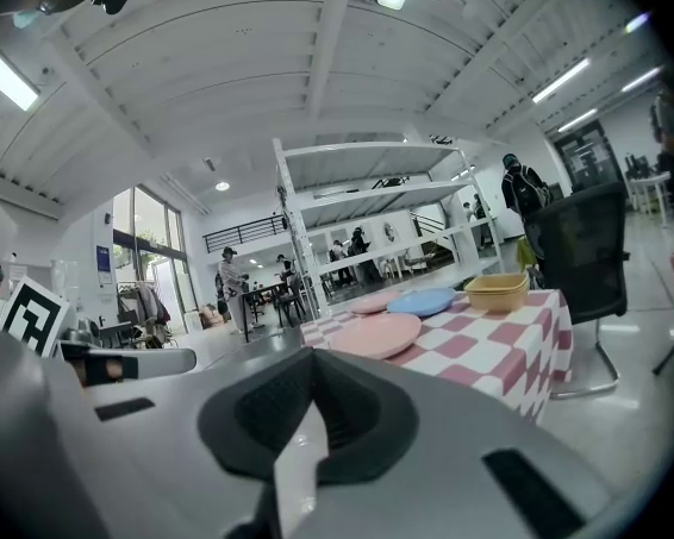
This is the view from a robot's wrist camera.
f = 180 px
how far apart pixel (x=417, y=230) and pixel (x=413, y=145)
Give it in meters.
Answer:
3.07 meters
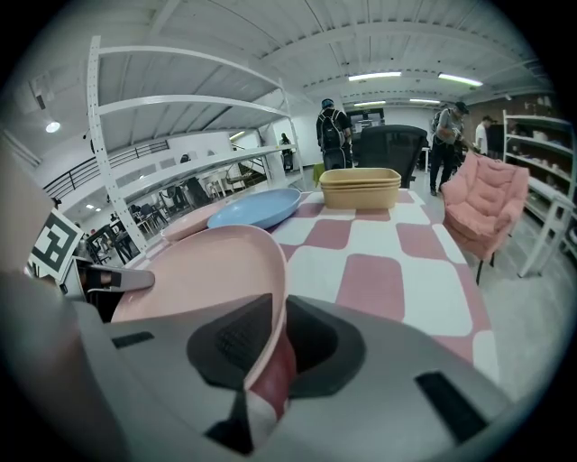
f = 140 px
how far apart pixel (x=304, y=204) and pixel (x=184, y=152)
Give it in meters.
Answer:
5.67 meters
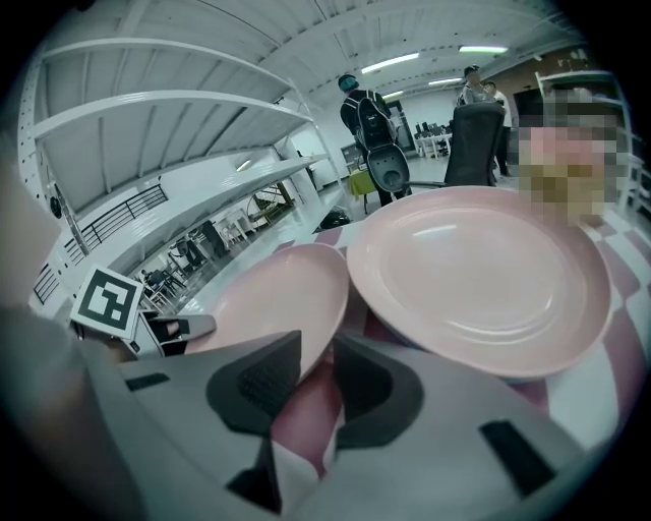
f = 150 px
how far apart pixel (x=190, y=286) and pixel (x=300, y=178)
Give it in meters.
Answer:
3.13 meters
